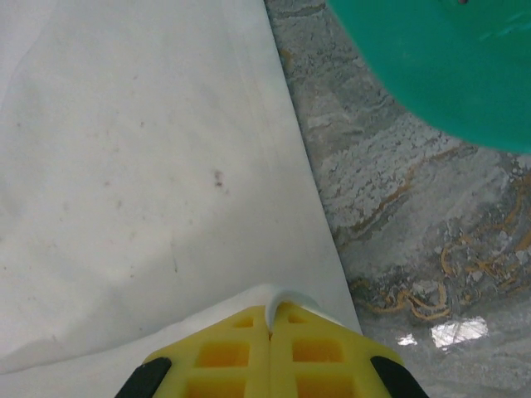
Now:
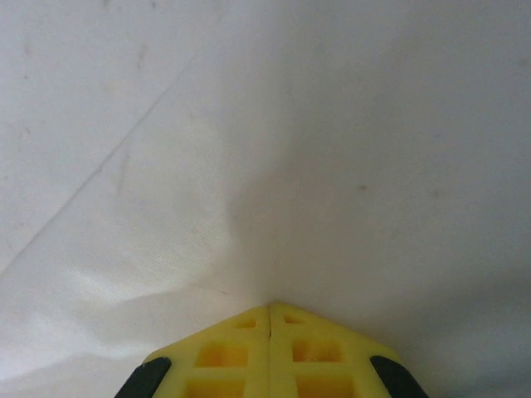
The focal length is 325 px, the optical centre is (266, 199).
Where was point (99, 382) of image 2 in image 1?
out of view
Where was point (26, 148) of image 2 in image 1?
[113, 288]
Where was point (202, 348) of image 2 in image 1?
on the gripper
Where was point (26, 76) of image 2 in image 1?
[126, 252]
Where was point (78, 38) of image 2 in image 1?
[172, 245]
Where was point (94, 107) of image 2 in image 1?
[175, 281]
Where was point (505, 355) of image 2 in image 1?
out of view
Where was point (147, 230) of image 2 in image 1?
hidden
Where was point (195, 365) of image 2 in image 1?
on the gripper
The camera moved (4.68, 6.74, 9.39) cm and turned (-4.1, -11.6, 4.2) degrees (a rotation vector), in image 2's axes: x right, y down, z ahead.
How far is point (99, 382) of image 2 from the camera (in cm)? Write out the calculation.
Same point in image 1: out of view, so can't triangulate
Depth by eye: about 14.5 cm
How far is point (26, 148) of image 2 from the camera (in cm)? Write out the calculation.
Same point in image 1: (113, 288)
Lens distortion: small
Without the rotation = (113, 288) rotated by (4.1, 11.6, -4.2) degrees = (194, 266)
Disparity in x = 194 - 26 = 168 px
Pixels from centre = 194 - 266 = -72 px
Depth = (focal length * move right - pixels from centre * move ahead) / disparity = (325 * 4.68 - (-72) * 9.39) / 168 = (1521 - (-676.08)) / 168 = 2197.08 / 168 = 13.1 cm
